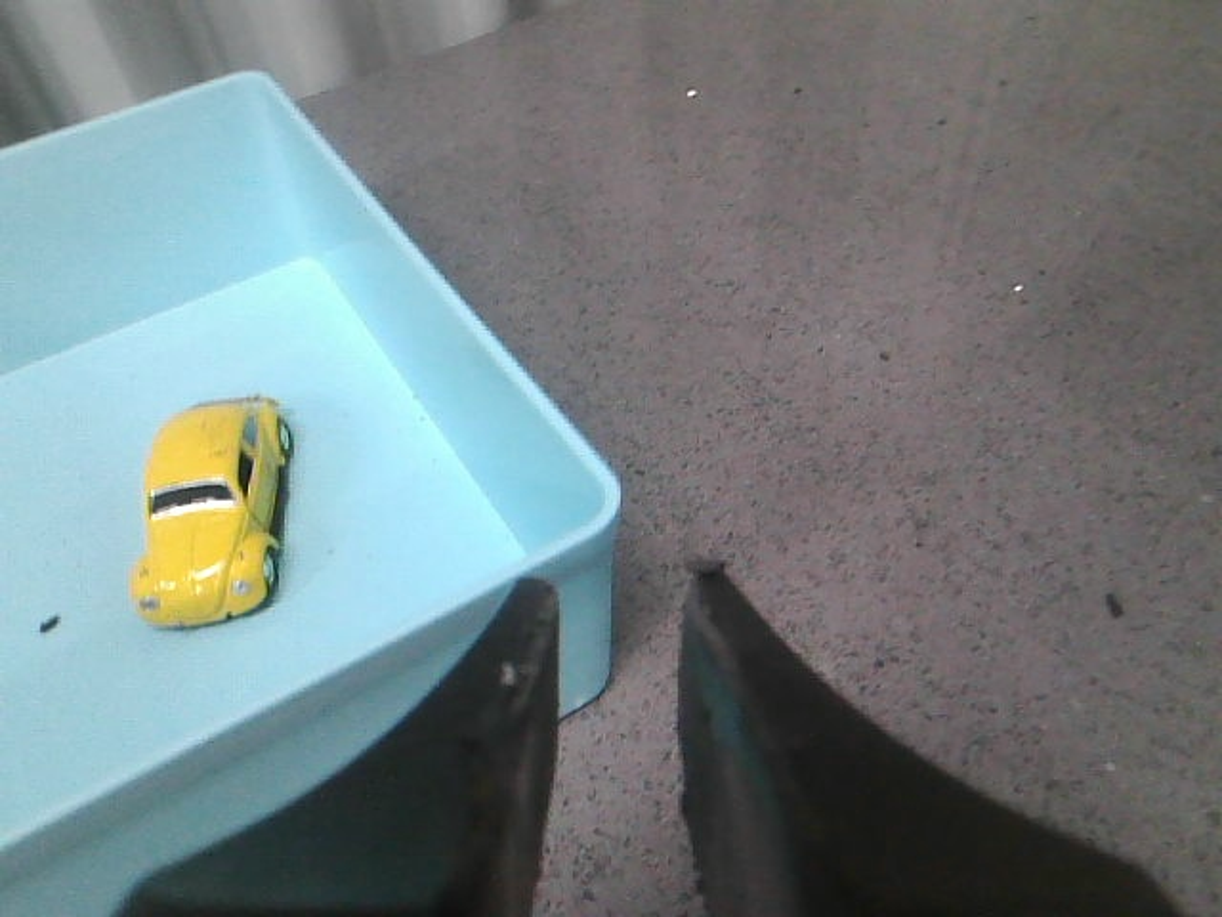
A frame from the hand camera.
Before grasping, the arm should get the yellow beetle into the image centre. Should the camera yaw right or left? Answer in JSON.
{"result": "left"}
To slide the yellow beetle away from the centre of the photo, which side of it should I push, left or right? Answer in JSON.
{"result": "right"}
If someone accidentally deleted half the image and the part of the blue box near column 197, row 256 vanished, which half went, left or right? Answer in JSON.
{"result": "left"}
